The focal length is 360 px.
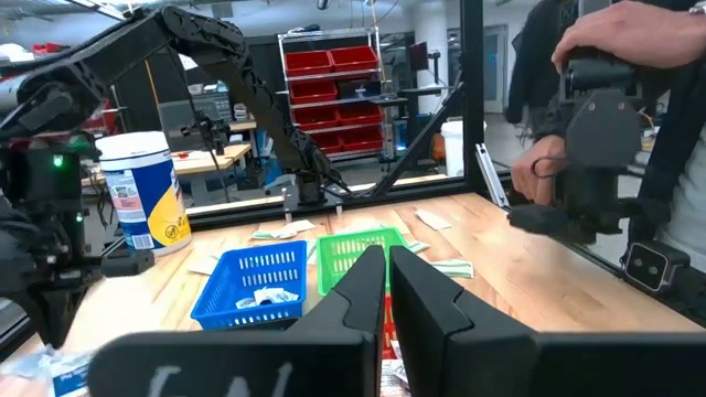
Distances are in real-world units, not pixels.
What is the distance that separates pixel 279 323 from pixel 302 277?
7.8 cm

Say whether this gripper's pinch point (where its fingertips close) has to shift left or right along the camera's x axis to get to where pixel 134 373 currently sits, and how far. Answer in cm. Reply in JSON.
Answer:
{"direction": "left", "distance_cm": 3.3}

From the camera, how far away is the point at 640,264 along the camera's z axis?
1.281 feet

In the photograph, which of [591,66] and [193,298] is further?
[193,298]

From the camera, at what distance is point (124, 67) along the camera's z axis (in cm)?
40.3

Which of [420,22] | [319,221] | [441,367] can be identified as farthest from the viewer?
[420,22]

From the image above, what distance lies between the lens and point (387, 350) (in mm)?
346

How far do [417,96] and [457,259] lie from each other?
333.8 centimetres

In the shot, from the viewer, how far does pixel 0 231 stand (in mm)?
308

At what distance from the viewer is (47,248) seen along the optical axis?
1.044ft

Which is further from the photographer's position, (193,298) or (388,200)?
(388,200)

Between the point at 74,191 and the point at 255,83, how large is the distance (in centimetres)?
31.2

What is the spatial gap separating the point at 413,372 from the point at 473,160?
739mm

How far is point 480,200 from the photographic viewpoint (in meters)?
0.739

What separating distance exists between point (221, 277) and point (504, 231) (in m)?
0.441

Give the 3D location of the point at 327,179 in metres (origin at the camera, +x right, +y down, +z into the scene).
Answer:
(-0.062, -0.049, 0.762)

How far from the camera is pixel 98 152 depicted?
40.0cm

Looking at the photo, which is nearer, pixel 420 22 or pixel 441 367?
pixel 441 367

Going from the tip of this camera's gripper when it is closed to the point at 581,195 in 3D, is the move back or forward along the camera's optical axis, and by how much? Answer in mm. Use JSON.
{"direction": "forward", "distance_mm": 237}

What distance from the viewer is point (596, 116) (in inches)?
12.28

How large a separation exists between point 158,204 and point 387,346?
46.5 cm

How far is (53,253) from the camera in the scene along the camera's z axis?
12.76 inches

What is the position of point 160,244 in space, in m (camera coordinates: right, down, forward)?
(-0.340, 0.074, 0.618)

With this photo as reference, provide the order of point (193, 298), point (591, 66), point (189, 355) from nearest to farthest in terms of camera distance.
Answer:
point (189, 355)
point (591, 66)
point (193, 298)

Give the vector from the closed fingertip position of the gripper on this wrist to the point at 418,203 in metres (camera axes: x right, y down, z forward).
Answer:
(0.122, -0.016, 0.644)

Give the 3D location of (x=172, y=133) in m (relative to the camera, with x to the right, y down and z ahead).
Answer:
(-1.264, -0.469, 2.448)

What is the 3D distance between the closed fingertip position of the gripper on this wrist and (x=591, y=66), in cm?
34.2
